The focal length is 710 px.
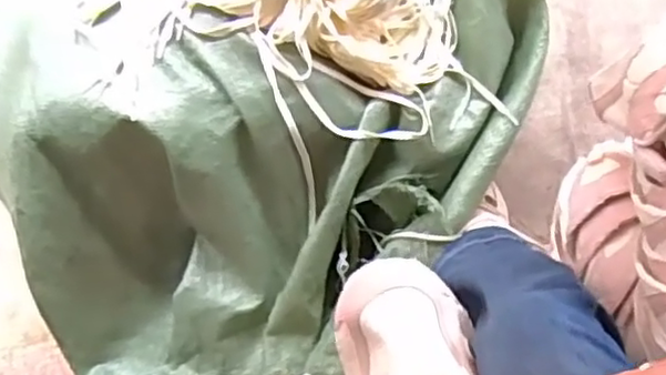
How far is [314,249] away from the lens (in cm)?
82.1

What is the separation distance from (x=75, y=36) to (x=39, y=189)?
16.9cm

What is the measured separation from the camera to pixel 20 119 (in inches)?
31.43

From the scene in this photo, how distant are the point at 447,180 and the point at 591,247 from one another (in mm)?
214

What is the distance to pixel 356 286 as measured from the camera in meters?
0.498

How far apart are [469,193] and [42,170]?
467 mm

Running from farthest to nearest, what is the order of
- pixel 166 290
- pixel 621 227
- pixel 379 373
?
1. pixel 166 290
2. pixel 621 227
3. pixel 379 373

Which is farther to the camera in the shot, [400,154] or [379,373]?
[400,154]

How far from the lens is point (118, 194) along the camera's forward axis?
2.730ft

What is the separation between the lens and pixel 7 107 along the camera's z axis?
0.808 metres

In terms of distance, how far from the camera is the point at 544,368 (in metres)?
0.442

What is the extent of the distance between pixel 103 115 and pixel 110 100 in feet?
0.061

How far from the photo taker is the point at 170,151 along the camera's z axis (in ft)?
2.580

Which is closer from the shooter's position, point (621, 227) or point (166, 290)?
point (621, 227)

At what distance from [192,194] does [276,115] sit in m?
0.130

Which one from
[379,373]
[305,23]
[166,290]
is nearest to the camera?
[379,373]

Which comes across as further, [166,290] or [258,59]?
[166,290]

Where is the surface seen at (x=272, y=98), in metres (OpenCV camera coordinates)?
(-0.063, -0.097, 0.789)

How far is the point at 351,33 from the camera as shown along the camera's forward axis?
2.557ft

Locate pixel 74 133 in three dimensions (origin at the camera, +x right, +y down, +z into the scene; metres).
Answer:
(-0.265, -0.057, 0.789)

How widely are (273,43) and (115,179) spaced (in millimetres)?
228

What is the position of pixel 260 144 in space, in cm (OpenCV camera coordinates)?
(-7.7, -4.8, 80.6)

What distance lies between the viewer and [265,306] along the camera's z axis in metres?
0.880
